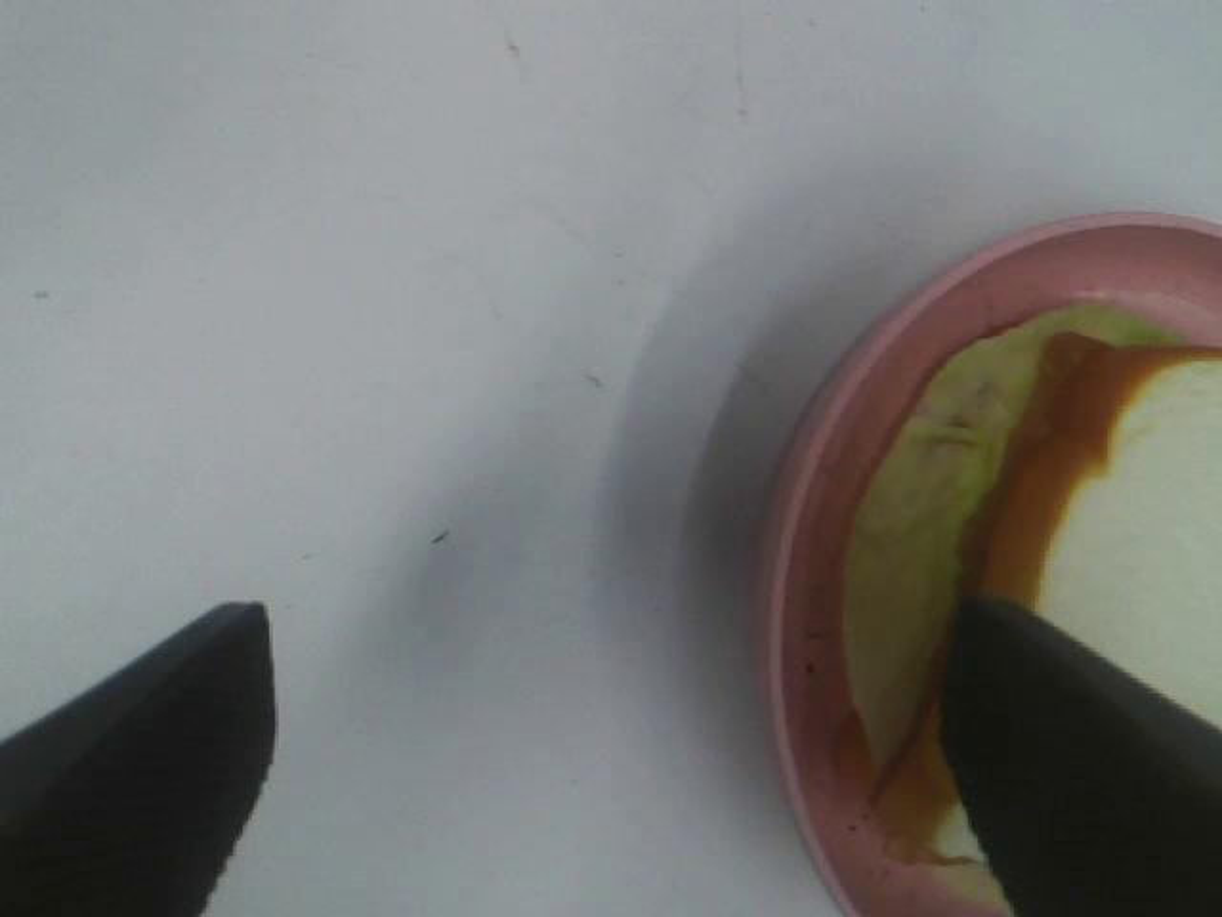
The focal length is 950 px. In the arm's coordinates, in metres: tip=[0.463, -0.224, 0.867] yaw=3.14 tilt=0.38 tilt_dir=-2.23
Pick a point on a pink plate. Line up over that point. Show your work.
Pink plate: at (812, 574)
Where the gripper would land: (487, 516)
Error right in the image: about 0.082 m
Error up in the image: about -0.016 m
Image right, in the arm's axes = (cos(yaw), sin(yaw)) = (cos(3.14), sin(3.14)) = (-1.000, 0.002)
Image up, in the arm's axes = (-sin(yaw), cos(yaw)) = (-0.002, -1.000)
Move = error right * image right + error up * image up = 0.082 * (-1.000, 0.002) + (-0.016) * (-0.002, -1.000) = (-0.082, 0.016) m
Target = tip + move = (0.463, -0.224) + (-0.082, 0.016) = (0.381, -0.208) m
Length of the move = sqrt((-0.082)^2 + 0.016^2) = 0.084 m
Lined up before moving (within 0.02 m)? 0.084 >= 0.02, so no
